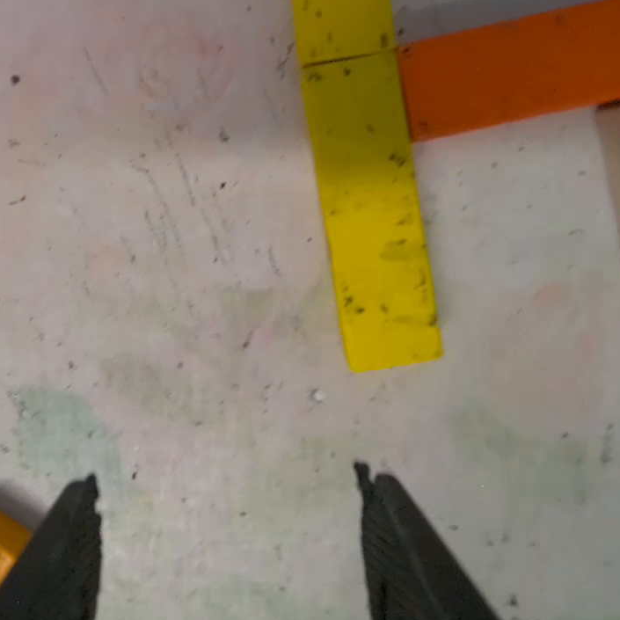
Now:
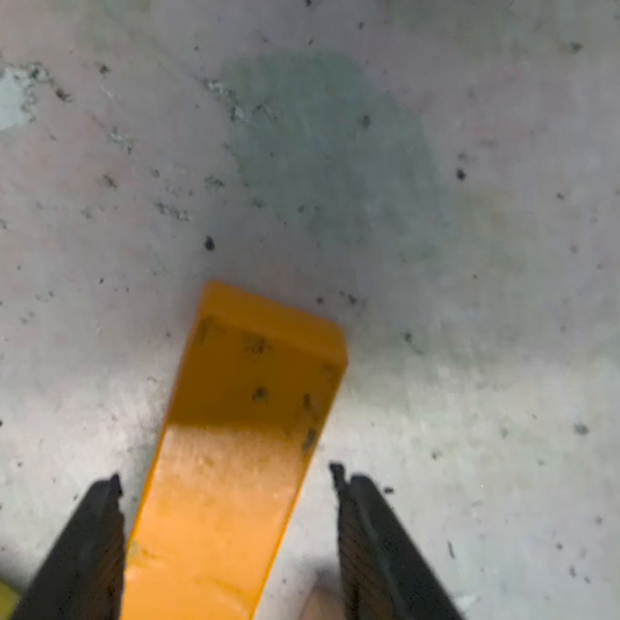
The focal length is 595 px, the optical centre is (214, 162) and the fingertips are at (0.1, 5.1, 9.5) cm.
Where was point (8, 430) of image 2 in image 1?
out of view
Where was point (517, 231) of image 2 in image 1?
[159, 514]
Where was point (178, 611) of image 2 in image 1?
out of view
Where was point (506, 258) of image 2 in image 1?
[151, 528]
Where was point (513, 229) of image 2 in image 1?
[157, 512]
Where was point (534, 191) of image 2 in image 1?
[170, 493]
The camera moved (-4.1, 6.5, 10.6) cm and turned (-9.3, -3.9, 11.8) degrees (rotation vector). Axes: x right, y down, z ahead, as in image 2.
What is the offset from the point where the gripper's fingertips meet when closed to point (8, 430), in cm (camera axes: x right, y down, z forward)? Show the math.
Same point in image 1: out of view, so can't triangulate
Depth: about 13.1 cm
Right of the camera: about -4.6 cm
Down from the camera: about 5.5 cm
From the fingertips = (right, down, depth) - fingertips = (-4.6, 5.5, 13.1) - (0.1, 5.1, 9.5) = (-4.7, 0.4, 3.6) cm
Between the fingers? no
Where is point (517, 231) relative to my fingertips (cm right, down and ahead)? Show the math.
Same point in image 1: (159, 514)
Lens distortion: small
Corrected for the turn = (159, 514) rotated by (9.3, 3.9, -11.8) degrees = (260, 394)
Disparity in x = 260 - 517 = -257 px
Pixels from centre = 260 - 214 = 46 px
Depth = (focal length * move right - pixels from centre * move ahead) / disparity = (595 * (-4.1) - 46 * 10.6) / (-257) = (-2439.5 - 487.6) / (-257) = -2927.1 / (-257) = 11.4 cm
Right of the camera = (x - centre x) * depth / focal length = (517 - 214) * 11.4 / 595 = 5.8 cm
Down from the camera = (y - centre y) * depth / focal length = (231 - 162) * 11.4 / 595 = 1.3 cm
From the fingertips = (right, down, depth) - fingertips = (5.8, 1.3, 11.4) - (0.1, 5.1, 9.5) = (5.7, -3.8, 1.9) cm
Between the fingers? no
